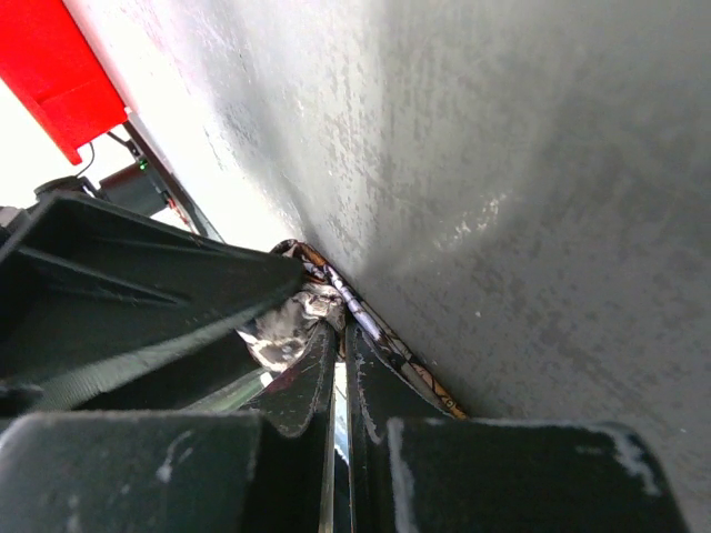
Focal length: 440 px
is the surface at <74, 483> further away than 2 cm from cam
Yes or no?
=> Yes
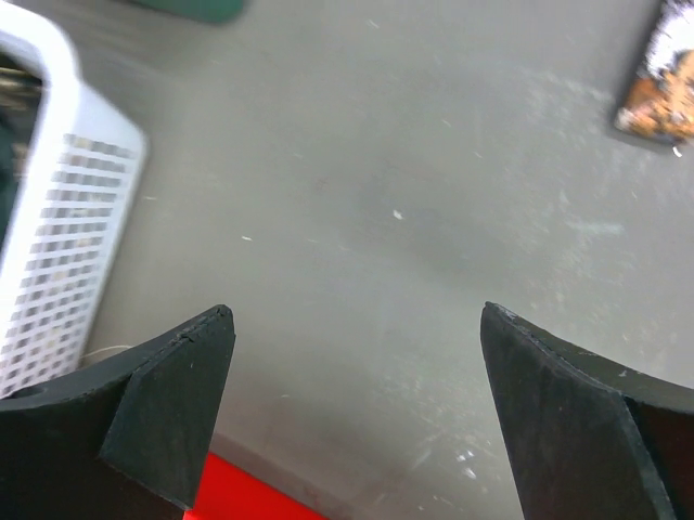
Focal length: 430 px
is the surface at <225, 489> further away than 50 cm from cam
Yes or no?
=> No
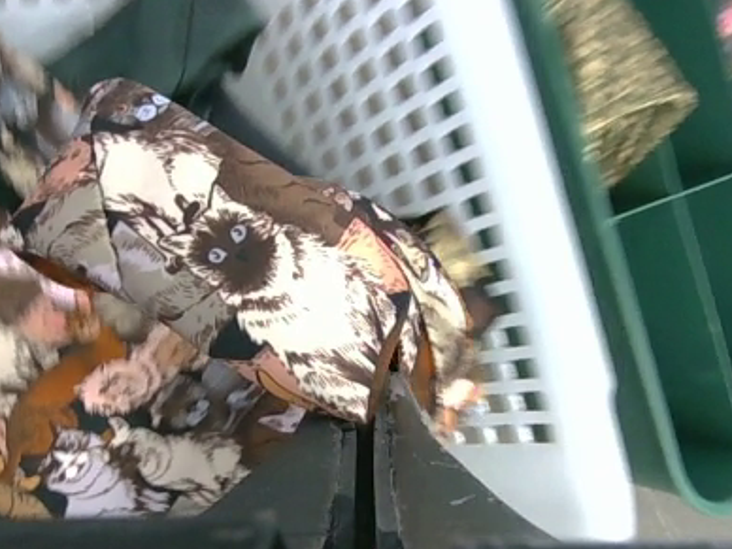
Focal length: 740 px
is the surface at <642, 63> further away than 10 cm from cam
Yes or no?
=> Yes
